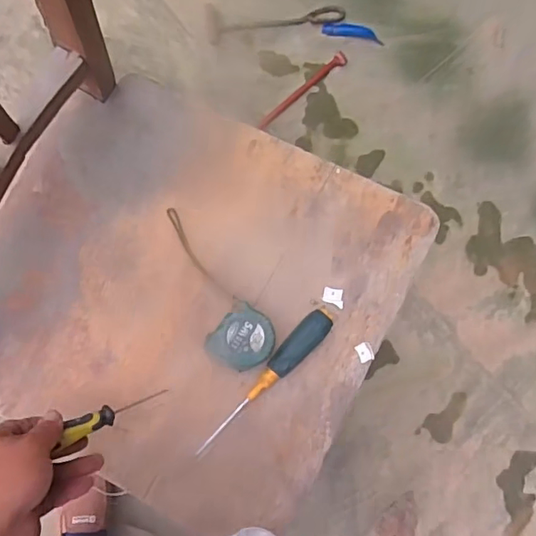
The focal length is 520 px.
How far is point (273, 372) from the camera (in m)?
0.58
